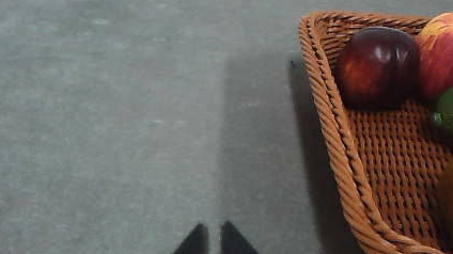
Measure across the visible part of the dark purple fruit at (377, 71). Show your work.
Real size ≈ 6.2 cm
Opposite edges: (377, 27), (377, 108)
Size in pixels = 108 − 27 = 81 px
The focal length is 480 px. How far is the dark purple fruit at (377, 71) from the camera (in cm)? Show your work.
Distance = focal length × real size / size in pixels = 480 × 6.2 / 81 = 36.7 cm
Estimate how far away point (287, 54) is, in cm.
48.7
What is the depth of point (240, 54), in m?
0.479
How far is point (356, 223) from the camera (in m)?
0.207
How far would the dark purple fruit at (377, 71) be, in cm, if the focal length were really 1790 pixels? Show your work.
Distance = focal length × real size / size in pixels = 1790 × 6.2 / 81 = 137.0 cm
